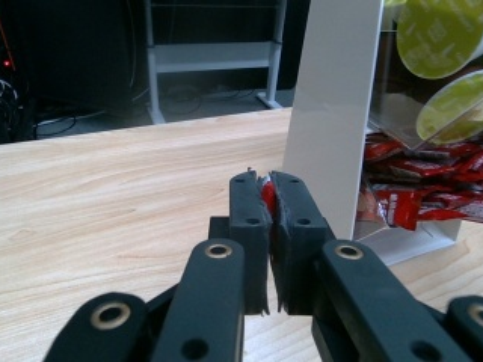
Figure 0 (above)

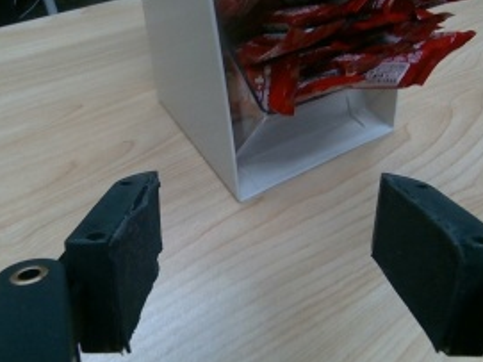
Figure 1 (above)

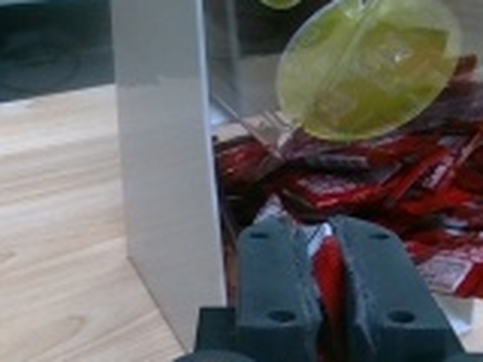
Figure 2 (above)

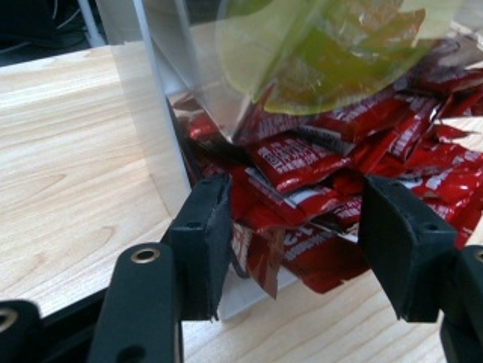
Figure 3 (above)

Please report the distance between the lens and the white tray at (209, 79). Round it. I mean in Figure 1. 21 cm.
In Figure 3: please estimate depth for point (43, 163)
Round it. 26 cm.
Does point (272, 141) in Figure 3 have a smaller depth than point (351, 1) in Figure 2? Yep.
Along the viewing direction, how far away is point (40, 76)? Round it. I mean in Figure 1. 33 cm.
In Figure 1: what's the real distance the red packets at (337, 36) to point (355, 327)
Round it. 14 cm.
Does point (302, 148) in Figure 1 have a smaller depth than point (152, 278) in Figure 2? Yep.
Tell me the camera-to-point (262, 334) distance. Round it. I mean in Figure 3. 18 cm.
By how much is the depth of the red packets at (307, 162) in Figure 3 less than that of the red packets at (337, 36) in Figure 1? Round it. 9 cm.
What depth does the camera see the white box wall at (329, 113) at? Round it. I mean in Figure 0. 26 cm.
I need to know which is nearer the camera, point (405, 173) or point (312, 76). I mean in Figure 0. Point (405, 173).
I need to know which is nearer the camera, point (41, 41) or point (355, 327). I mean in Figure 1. Point (355, 327).
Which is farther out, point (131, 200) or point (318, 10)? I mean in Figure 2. Point (131, 200).
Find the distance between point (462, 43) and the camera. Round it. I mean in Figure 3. 9 cm.
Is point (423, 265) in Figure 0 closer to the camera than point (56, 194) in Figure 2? Yep.
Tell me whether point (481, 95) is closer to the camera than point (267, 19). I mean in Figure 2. Nope.
